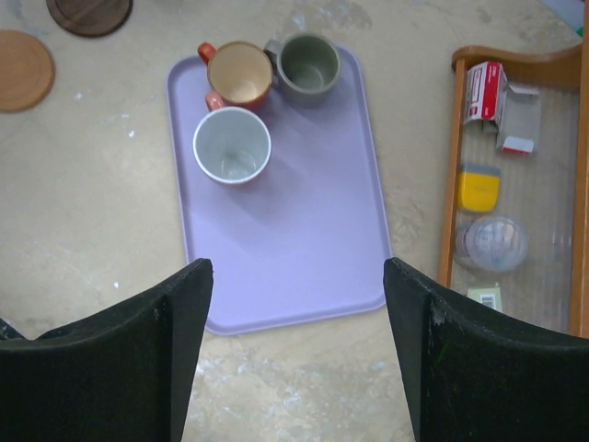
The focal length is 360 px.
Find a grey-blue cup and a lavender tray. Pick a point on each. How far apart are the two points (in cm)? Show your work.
Grey-blue cup: at (306, 62), depth ≈ 40.3 cm
Lavender tray: at (295, 239), depth ≈ 40.3 cm
Difference across the image ≈ 19.9 cm
Depth difference = 40.3 - 40.3 = 0.0 cm
Straight-line distance = √(difference across the image² + depth difference²) = √(19.9² + 0.0²) = 19.9 cm
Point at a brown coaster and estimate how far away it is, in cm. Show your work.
Location: (28, 68)
Edge pixels: (27, 34), (27, 108)
Size in the image = 108 - 34 = 74 px
Physical size ≈ 8.2 cm
Depth = focal length · physical size / size in the image = 360 · 8.2 / 74 = 39.9 cm
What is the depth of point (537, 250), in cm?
43.0
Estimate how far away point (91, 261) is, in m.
0.381
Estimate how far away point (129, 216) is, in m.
0.389
